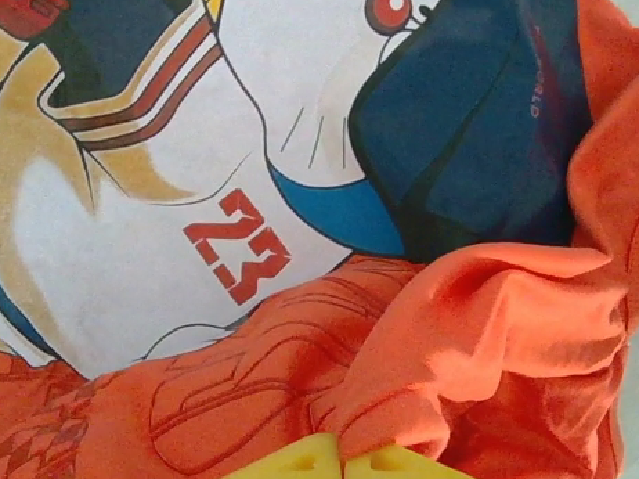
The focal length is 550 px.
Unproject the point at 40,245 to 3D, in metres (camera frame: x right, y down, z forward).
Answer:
(-0.092, 0.002, 0.182)

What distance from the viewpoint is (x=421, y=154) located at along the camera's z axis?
215 mm

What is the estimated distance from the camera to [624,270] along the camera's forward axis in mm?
207

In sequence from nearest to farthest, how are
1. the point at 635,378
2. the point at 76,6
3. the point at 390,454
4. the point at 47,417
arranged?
the point at 390,454, the point at 47,417, the point at 76,6, the point at 635,378

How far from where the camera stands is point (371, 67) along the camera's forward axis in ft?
0.721

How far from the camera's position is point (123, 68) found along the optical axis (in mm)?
193

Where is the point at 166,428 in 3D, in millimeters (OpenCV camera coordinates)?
(-42, 53, 150)

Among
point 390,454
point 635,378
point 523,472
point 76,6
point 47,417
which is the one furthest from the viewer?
point 635,378

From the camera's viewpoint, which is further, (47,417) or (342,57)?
(342,57)

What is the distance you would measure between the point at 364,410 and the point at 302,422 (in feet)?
0.197

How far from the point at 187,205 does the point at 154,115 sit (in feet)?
0.110

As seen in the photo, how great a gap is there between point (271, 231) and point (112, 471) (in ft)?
0.317

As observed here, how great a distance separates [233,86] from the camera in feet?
0.678

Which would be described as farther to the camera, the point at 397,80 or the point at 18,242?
the point at 397,80

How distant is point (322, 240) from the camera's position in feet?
0.688

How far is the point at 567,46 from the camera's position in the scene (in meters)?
0.234

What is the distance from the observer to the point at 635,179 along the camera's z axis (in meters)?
0.209

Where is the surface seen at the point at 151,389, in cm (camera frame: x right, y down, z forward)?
(-5.0, 4.5, 16.1)

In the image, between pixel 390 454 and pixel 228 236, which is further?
pixel 228 236

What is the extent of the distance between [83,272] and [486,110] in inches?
6.46

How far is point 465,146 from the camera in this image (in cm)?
21.7

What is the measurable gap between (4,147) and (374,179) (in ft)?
0.423

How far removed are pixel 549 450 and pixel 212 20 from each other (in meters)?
0.219
